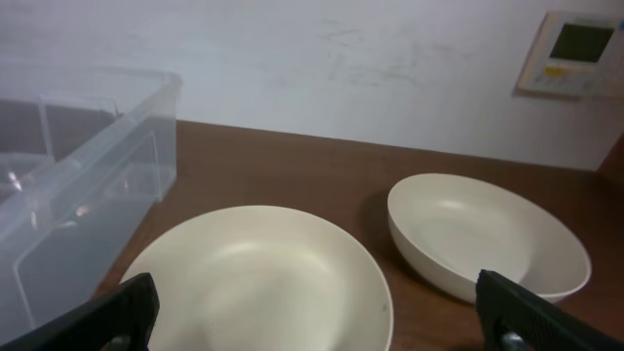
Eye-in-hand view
1. Approach-axis distance from fingertips to the container at (88, 117), please.
Approx. 13 inches.
2. What's the distance to the white bowl at (466, 228) from the camera position?
Estimated at 16 inches.
3. Where is the white bowl at (466, 228) left-right relative to the gripper fingers, and how far?
8 inches to the right, approximately.
4. Is the container at (88, 117) sitting left or right of the fingertips?
It's left for the container at (88, 117).
